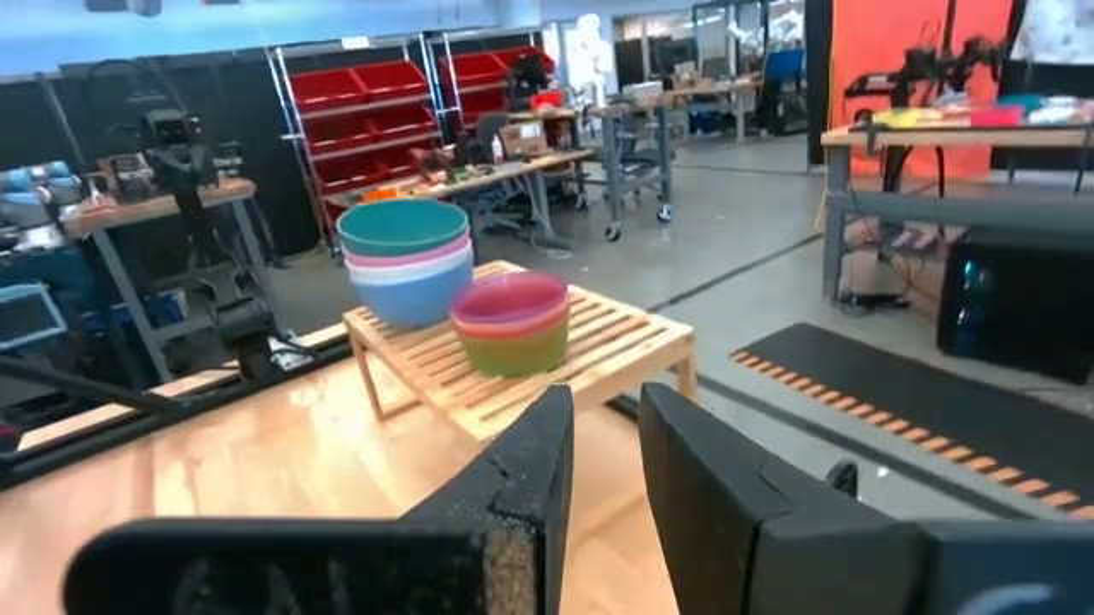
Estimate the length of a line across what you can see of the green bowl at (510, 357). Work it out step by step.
Actual size ≈ 9.5 cm
Edge pixels: (469, 359), (567, 343)
Size in the image = √((567 − 469)² + (359 − 343)²) = 99 px
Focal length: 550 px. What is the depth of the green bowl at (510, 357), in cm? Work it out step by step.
Distance from the camera = focal length × actual size ÷ size in the image = 550 × 9.5 ÷ 99 = 52.8 cm
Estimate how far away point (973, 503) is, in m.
1.52
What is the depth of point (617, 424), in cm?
71.7
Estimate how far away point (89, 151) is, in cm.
386.0
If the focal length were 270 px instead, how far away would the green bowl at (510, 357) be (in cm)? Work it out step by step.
Distance from the camera = focal length × actual size ÷ size in the image = 270 × 9.5 ÷ 99 = 25.9 cm
